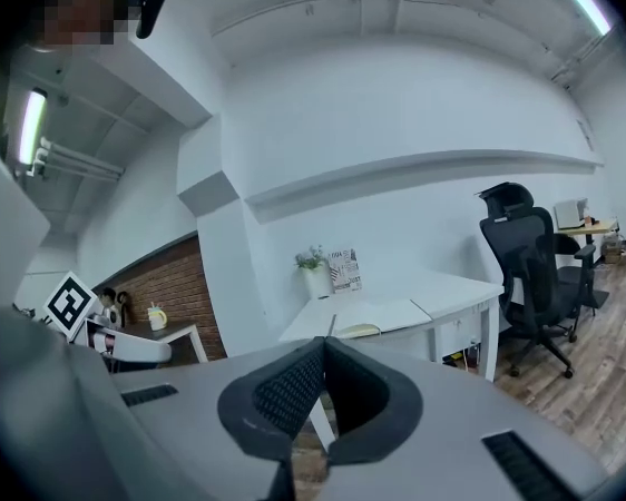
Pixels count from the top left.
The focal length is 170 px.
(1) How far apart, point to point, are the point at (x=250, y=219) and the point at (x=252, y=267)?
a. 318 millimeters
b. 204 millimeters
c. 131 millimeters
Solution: a.
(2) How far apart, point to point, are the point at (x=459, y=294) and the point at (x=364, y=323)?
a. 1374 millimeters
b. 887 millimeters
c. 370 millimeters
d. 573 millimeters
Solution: c.
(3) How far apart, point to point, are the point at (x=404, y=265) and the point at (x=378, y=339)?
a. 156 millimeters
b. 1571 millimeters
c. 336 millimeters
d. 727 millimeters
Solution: d.
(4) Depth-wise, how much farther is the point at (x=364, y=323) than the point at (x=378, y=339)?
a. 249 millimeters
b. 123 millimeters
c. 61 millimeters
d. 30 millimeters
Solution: c.
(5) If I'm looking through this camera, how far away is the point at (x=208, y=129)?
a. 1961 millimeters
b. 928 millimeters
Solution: b.
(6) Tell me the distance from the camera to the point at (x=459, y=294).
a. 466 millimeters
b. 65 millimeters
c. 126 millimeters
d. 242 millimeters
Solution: a.
